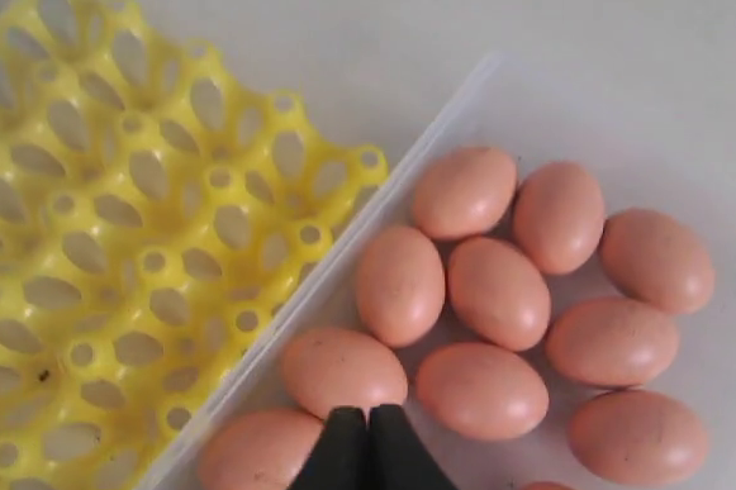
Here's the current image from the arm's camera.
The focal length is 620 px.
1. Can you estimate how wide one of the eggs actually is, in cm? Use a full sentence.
The true width of one of the eggs is 5.4 cm.
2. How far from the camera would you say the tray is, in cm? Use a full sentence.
The distance from the camera to the tray is 28.9 cm.
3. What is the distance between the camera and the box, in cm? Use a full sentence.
The z-distance from the camera to the box is 32.3 cm.
